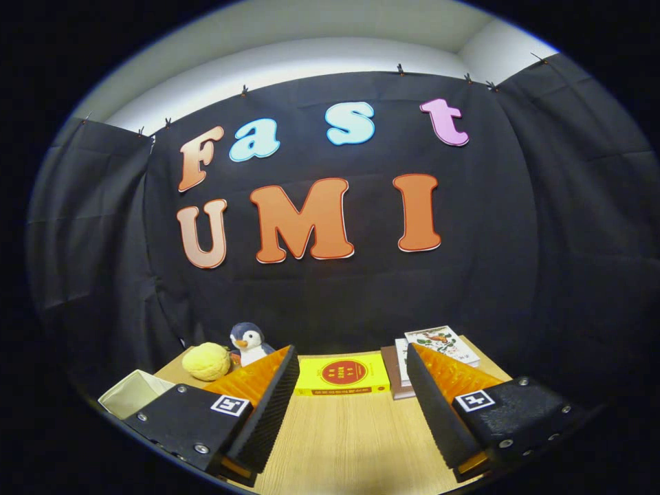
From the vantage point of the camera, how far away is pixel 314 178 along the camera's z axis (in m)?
0.780

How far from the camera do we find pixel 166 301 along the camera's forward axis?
0.916 metres

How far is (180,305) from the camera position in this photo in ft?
3.100

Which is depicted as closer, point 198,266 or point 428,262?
point 428,262

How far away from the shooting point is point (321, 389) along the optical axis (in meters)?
0.440

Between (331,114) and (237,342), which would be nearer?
(237,342)

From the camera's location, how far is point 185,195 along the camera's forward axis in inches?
35.92

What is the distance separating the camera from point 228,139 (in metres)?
0.863

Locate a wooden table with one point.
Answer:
(349, 440)

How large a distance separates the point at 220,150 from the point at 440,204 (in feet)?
3.183

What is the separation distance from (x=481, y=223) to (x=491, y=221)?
0.046m

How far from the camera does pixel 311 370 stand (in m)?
0.523

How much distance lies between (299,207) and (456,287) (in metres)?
0.652

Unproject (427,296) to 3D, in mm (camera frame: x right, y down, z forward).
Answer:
(340, 198, 724)

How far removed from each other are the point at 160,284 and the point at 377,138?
1.271m

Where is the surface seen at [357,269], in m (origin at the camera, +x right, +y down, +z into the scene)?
(0.095, 0.088, 0.765)

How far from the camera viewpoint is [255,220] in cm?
83.0

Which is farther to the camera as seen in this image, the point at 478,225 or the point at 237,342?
the point at 478,225
